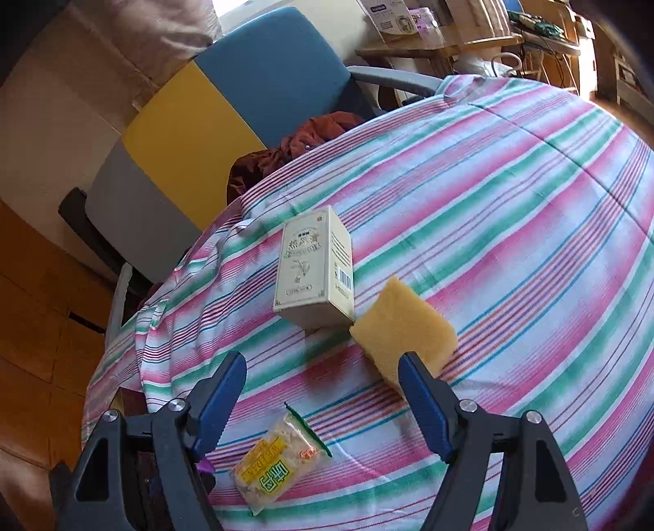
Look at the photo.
Measured from the camera, the carton at 315,270 is 19.7 centimeters away.
The real-world distance between the dark red garment at 311,139 and the sponge at 403,327 is approximately 43.8 centimeters.
Pixel 449,136 is at a depth of 25.9 centimeters.
Seen from the camera, the sponge at 403,327 lies at a depth of 15.8 centimeters.
The depth of pixel 363,458 is 15.5 centimeters.
Comparing how far the dark red garment at 311,139 and the cracker packet at 282,458 are from the camera, the farther is the dark red garment.
The photo places pixel 294,236 at a depth of 22.6 centimeters.
